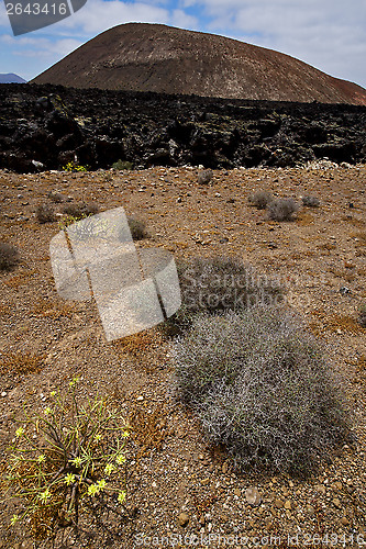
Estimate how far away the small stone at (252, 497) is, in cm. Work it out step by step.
Edge pixels: (253, 487), (253, 506)
Real size ≈ 13.3 cm
Size in pixels = 506 - 487 = 19 px
Focal length ≈ 290 px
Distance = focal length · real size / size in pixels = 290 · 13.3 / 19 = 203.0 cm
